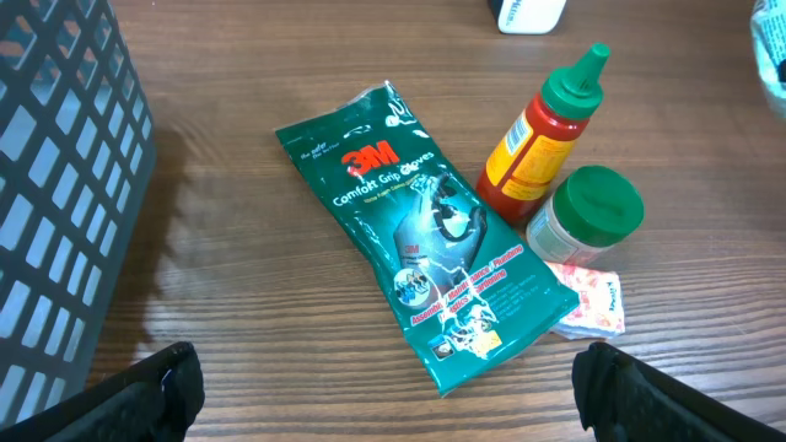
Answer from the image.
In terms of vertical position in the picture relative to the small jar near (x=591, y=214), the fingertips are further down.
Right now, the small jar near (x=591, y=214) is 26.5 centimeters from the gripper tips.
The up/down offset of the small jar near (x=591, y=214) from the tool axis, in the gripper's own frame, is 5.8 centimeters down.
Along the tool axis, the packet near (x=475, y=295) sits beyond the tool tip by 19.2 centimeters.
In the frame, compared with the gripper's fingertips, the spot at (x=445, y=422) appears lower.
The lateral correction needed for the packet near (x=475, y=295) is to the right.
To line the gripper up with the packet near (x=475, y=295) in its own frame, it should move 6.6 centimeters right and 12.3 centimeters down.
